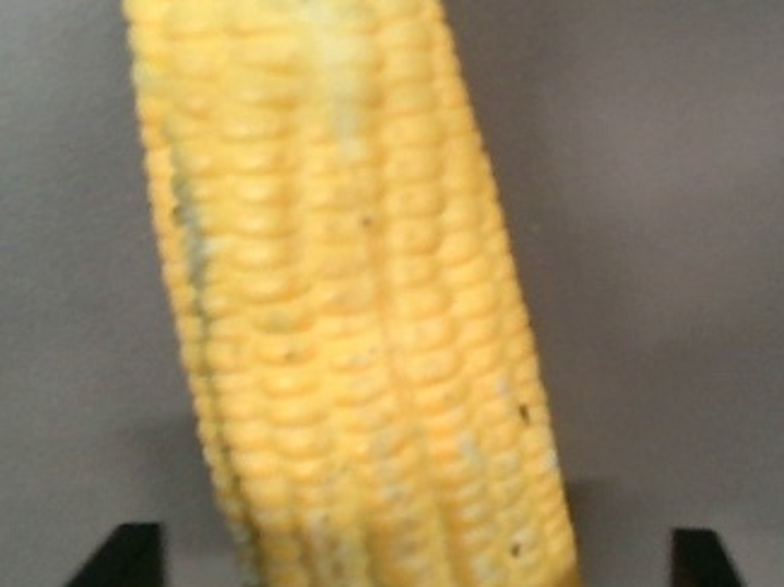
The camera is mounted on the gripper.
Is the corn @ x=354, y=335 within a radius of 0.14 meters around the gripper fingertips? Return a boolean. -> true
